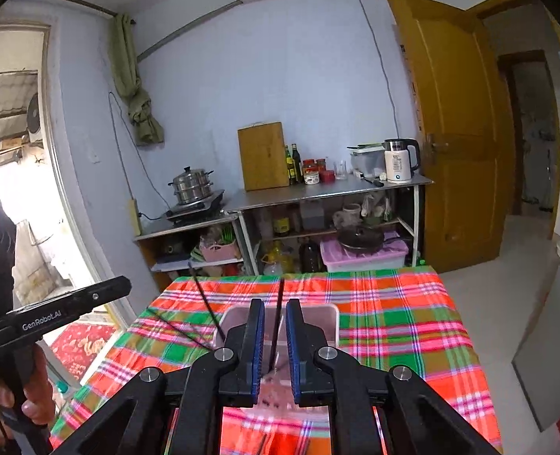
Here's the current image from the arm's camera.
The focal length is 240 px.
From this vantage point, how far off is the spot at pixel (130,65) (centimetres)? Tell me briefly. The distance between the lens and the spot at pixel (130,65) is 117 centimeters.
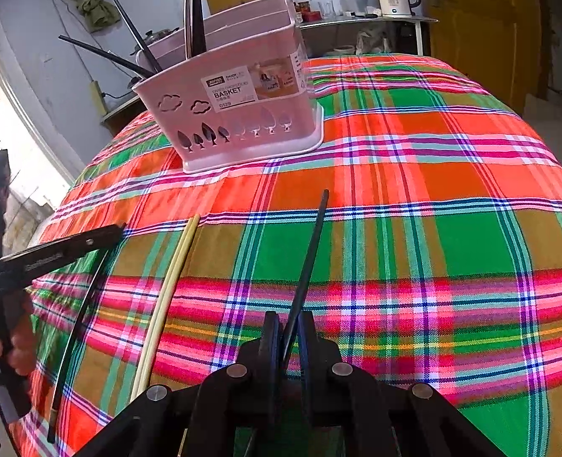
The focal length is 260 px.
From this vantage point, how far off is the spot at pixel (145,380) (centimetres)? Tell me briefly. The distance between the lens and the spot at pixel (145,380) is 12 centimeters.
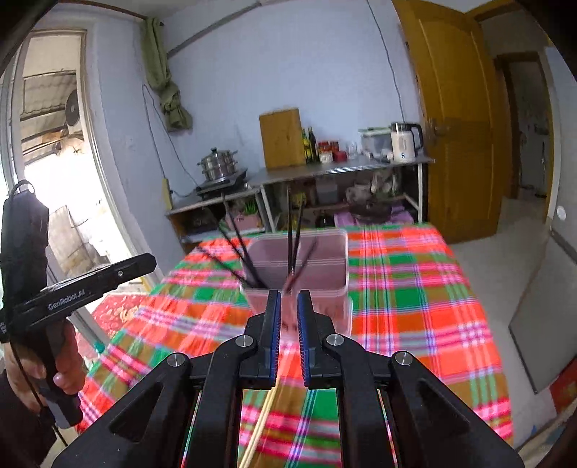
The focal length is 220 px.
From this vantage point, how far off is the spot at pixel (274,154) (centimetres)? Tell me briefly. The distance between the lens and the spot at pixel (274,154) is 162 centimeters.
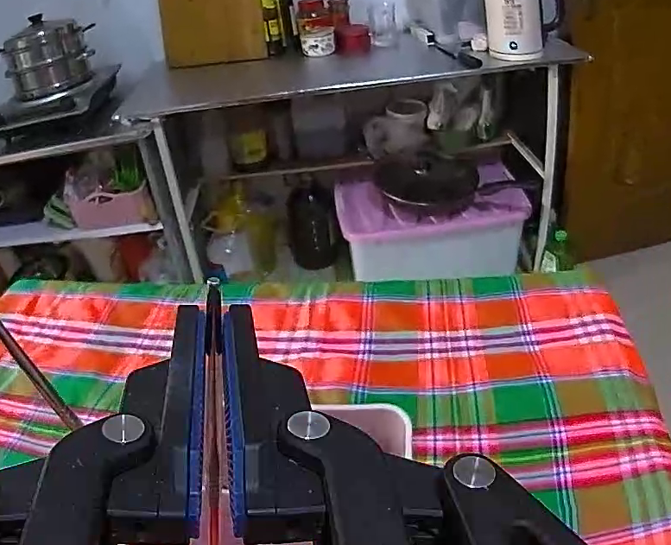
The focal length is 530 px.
From this vantage point, how far off is the spot at pixel (479,205) (centimetres)? Tell me briefly. The distance between the lens and the spot at pixel (479,205) is 143 centimeters.
